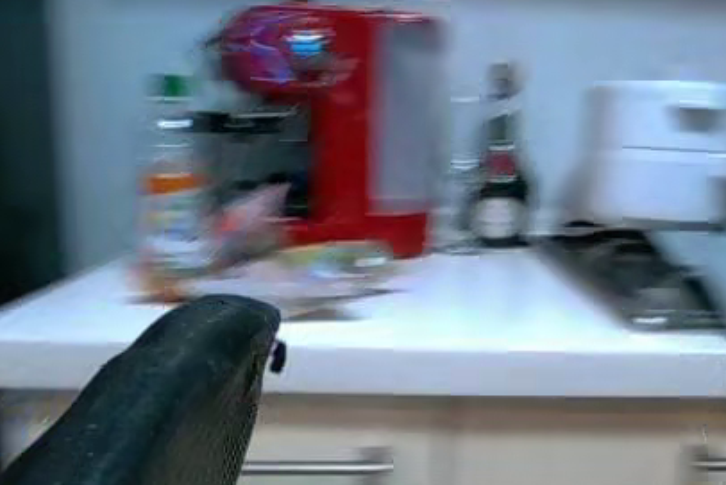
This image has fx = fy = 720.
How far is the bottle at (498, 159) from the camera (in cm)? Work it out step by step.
Real span ~ 23.4 cm
Opposite edges: (498, 65), (498, 247)
Span in the image = 247 - 65 = 182 px
Depth = focal length * real span / span in the image = 720 * 23.4 / 182 = 92.6 cm
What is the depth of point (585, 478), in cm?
52.5
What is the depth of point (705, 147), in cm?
81.1
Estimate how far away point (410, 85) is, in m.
0.81
